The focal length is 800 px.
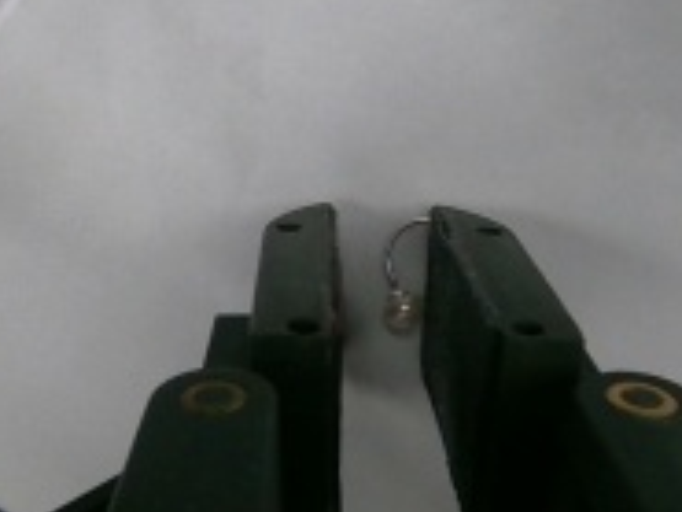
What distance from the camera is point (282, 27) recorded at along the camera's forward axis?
101mm

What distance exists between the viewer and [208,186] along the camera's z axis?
0.11 metres

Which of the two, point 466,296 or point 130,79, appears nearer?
point 466,296

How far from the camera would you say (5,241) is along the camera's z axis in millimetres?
108

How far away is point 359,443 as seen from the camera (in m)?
0.11

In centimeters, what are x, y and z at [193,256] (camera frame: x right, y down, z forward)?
(-2.0, 0.0, 10.8)

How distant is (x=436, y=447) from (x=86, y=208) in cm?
5.9

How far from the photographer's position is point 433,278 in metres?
0.10

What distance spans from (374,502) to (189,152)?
0.184 ft

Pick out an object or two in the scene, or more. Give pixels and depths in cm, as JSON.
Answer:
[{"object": "small hooked earring", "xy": [396, 289], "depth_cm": 10.9}]

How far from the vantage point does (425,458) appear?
0.374 ft

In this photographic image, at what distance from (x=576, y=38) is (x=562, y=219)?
0.076 ft

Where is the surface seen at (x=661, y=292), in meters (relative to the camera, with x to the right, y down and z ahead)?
(0.043, 0.005, 0.108)

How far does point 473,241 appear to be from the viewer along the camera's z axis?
85 millimetres

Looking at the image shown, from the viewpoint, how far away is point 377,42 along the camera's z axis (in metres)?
0.10

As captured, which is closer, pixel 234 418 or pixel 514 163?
pixel 234 418

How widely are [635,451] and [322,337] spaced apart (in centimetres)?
2.7
